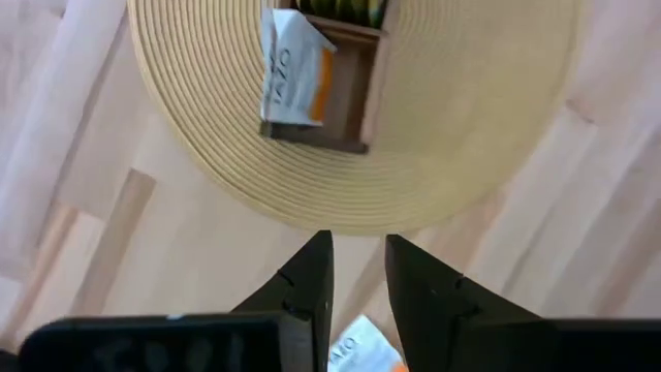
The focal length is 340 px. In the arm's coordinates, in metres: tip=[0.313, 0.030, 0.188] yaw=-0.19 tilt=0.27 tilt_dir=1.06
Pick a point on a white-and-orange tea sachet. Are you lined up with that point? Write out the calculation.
White-and-orange tea sachet: at (292, 70)
Where the gripper would land: (327, 191)
Error right in the picture: about -0.027 m
Error up in the picture: about 0.086 m
Picture right, in the arm's axes = (cos(yaw), sin(yaw)) = (cos(-0.19), sin(-0.19)) = (0.982, -0.189)
Picture up, in the arm's axes = (-sin(yaw), cos(yaw)) = (0.189, 0.982)
Move = error right * picture right + error up * picture up = -0.027 * (0.982, -0.189) + 0.086 * (0.189, 0.982) = (-0.010, 0.090) m
Target = tip + move = (0.313, 0.030) + (-0.010, 0.090) = (0.303, 0.120) m
Length of the move = sqrt((-0.010)^2 + 0.090^2) = 0.091 m
Lined up (within 0.02 m)? 0.091 >= 0.02, so no
